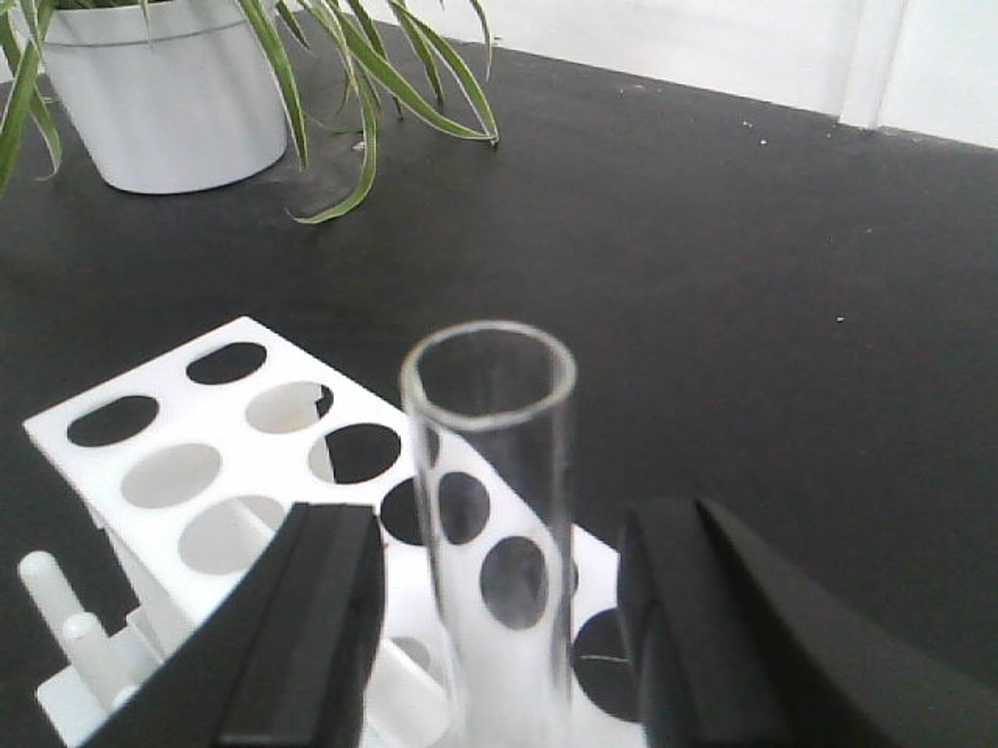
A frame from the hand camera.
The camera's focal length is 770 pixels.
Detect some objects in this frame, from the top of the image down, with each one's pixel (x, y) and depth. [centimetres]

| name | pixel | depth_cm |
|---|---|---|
| green spider plant | [368, 70] | 62.6 |
| white plant pot | [187, 98] | 51.8 |

